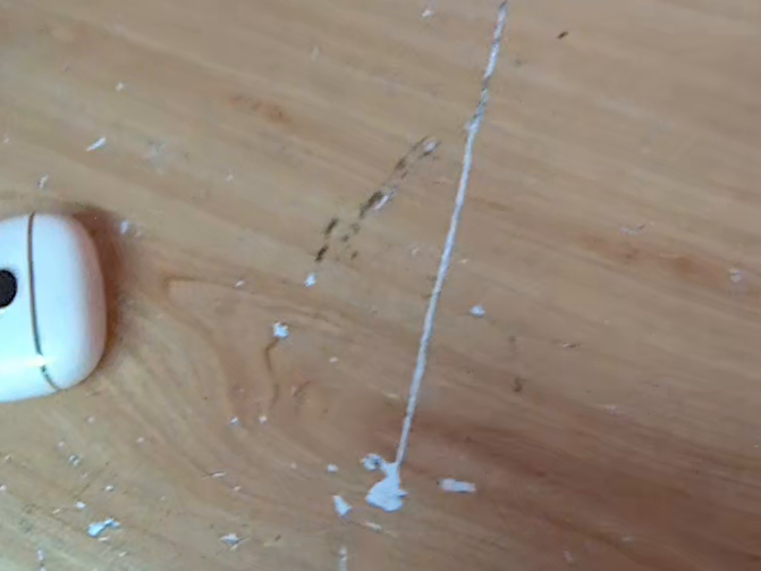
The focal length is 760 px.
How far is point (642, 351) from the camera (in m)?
0.238
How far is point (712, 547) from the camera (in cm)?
21.8
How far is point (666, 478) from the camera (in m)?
0.225
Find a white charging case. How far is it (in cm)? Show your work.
Location: (22, 277)
Edge pixels: (5, 221), (38, 395)
Size in the image = sqrt((38 - 5)**2 + (395 - 221)**2) = 177 px
True size ~ 5.1 cm
Distance from the camera = focal length * true size / size in the image = 760 * 5.1 / 177 = 21.9 cm
